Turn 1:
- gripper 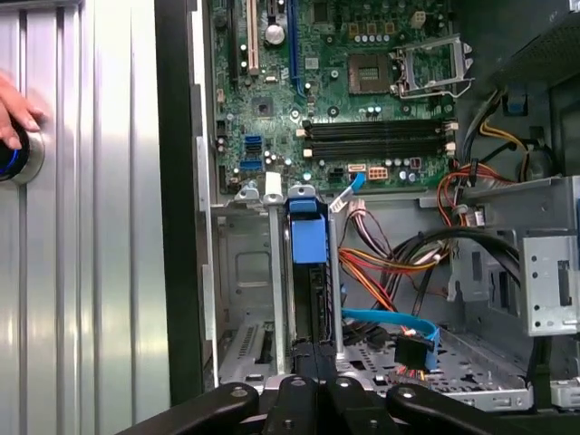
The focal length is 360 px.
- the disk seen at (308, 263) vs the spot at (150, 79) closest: disk seen at (308, 263)
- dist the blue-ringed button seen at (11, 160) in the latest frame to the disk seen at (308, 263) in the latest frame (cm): 32.8
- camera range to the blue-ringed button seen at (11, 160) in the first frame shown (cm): 35.6
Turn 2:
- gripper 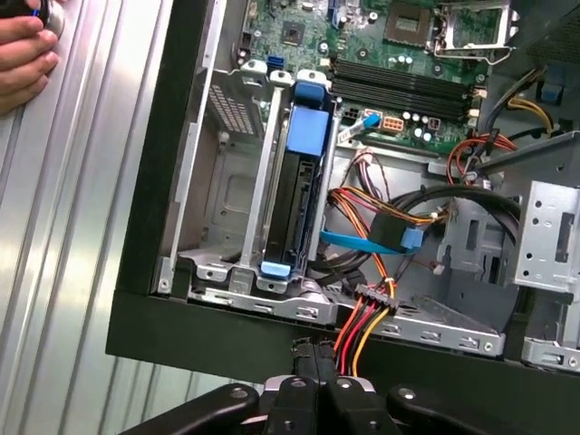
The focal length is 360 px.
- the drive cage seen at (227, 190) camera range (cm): 37.3
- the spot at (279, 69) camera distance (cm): 35.5
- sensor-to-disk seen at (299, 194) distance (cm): 21.9
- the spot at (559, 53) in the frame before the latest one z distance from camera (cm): 28.9
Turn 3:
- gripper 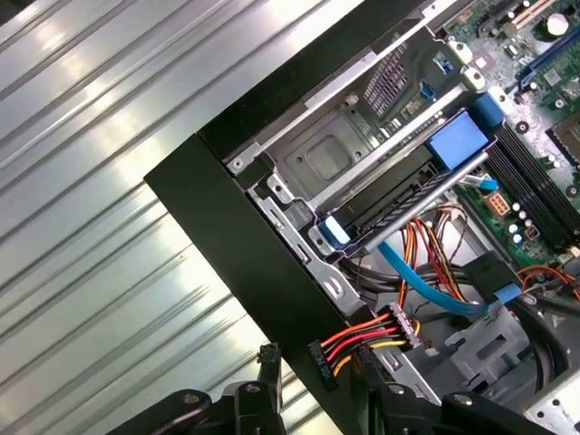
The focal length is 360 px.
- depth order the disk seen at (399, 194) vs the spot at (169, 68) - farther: spot at (169, 68)
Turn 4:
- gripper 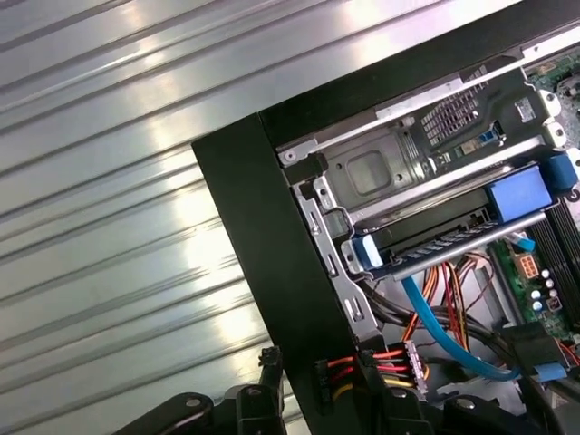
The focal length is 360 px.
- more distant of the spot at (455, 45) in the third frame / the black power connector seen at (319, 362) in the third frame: spot at (455, 45) in the third frame
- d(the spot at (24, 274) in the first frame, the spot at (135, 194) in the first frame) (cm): 14.9
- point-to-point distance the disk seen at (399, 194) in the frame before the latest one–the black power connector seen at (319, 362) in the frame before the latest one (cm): 10.1
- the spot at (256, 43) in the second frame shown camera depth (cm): 36.1
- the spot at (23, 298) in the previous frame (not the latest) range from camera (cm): 36.9
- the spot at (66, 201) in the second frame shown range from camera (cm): 37.3
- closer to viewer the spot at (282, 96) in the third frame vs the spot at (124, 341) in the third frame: spot at (282, 96) in the third frame
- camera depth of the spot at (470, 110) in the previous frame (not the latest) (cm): 19.9
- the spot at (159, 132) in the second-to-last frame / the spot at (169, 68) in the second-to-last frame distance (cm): 6.6
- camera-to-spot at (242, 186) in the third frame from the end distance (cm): 37.4
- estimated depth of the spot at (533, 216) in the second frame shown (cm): 20.8
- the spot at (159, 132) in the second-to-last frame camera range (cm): 36.5
